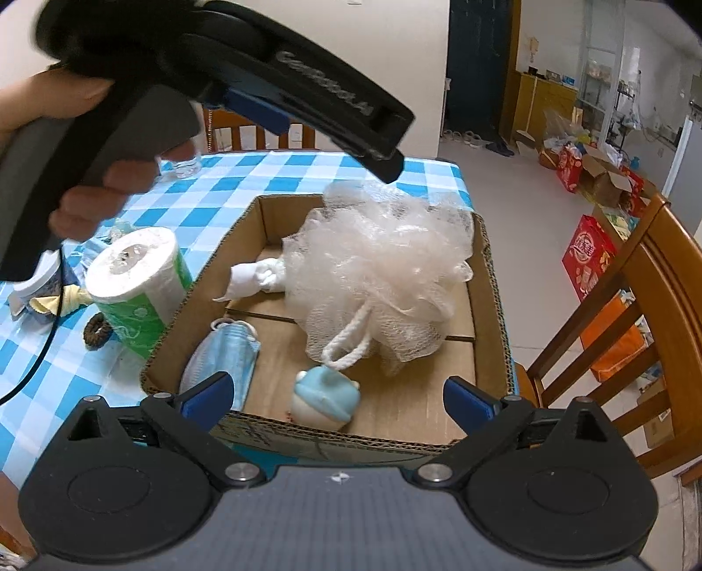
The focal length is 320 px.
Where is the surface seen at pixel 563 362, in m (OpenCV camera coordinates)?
(0.925, 0.251, 1.114)

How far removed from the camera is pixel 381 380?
0.267 m

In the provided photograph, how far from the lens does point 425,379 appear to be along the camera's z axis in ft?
0.868

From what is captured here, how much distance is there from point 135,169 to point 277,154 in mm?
606

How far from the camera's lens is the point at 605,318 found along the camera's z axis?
107.6 cm

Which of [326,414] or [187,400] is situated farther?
[326,414]

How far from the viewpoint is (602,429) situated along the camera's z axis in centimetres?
6.1

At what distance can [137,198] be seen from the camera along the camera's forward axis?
55.7cm

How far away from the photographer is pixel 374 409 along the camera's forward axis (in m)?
0.250

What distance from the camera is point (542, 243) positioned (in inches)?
66.96

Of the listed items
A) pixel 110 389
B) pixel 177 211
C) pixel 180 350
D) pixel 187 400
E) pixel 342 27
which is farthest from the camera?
pixel 342 27

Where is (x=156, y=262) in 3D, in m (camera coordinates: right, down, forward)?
(-0.158, -0.033, 0.249)

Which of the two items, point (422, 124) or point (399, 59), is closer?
point (399, 59)

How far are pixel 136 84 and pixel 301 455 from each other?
0.793 ft

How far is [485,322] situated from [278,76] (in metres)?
0.247

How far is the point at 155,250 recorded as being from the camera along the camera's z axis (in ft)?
0.855

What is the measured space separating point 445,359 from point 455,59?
12.904ft

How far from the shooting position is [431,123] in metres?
1.846

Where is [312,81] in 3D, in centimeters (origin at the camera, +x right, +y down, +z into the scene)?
(-0.9, -6.7, 8.3)

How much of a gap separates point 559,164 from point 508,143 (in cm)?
75.8

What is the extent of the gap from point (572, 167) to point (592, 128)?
1233 millimetres

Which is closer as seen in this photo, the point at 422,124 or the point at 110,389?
the point at 110,389

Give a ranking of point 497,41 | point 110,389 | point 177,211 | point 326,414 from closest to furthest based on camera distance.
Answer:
point 326,414 < point 110,389 < point 177,211 < point 497,41
